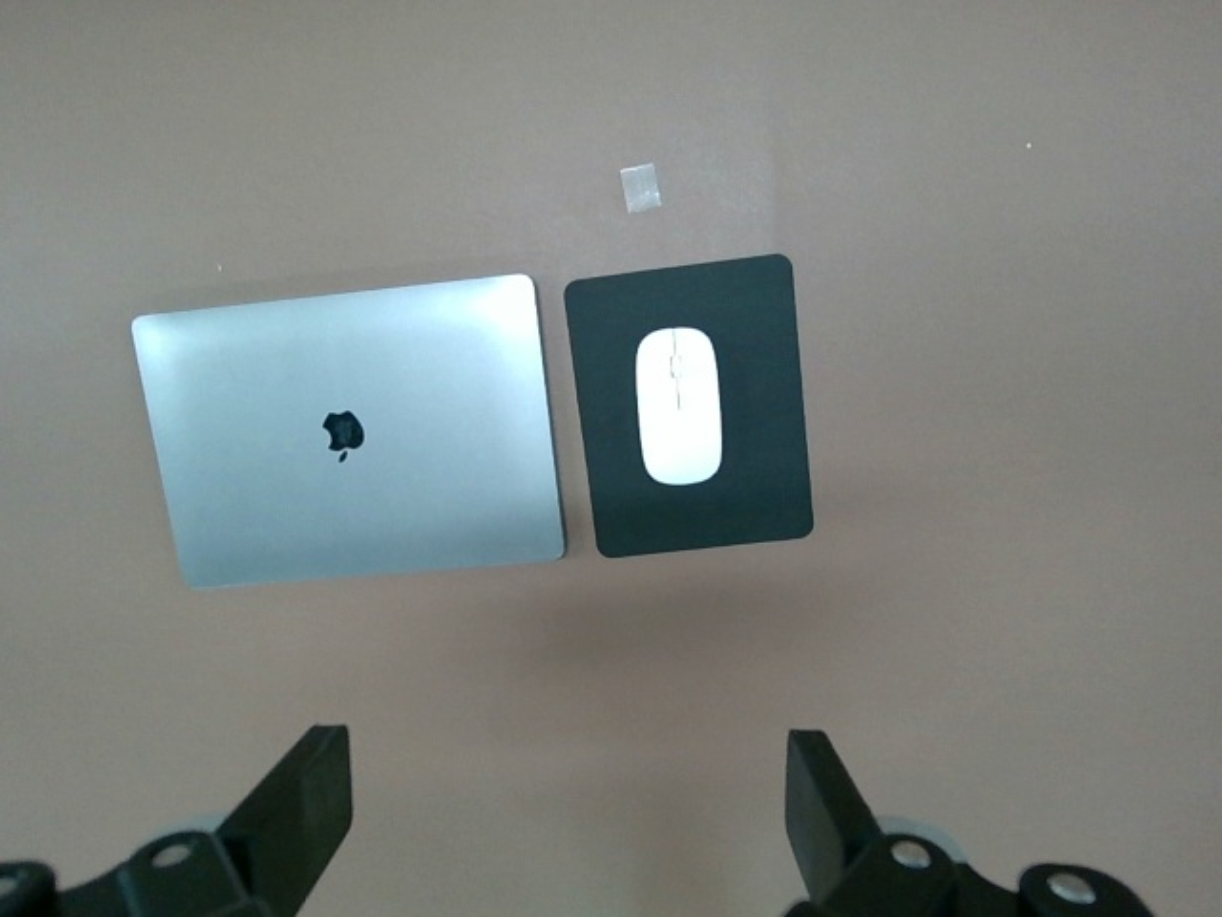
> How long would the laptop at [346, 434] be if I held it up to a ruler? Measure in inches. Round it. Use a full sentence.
The actual length of the laptop at [346, 434] is close to 12 in.
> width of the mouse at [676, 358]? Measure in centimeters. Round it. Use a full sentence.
Measured across, the mouse at [676, 358] comes to 6 cm.
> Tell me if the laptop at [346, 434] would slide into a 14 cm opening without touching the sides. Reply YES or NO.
NO
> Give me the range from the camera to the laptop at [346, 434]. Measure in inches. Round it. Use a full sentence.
From the lens, the laptop at [346, 434] is about 22 in away.
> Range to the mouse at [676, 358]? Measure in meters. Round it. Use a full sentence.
The distance between the lens and the mouse at [676, 358] is 0.54 m.
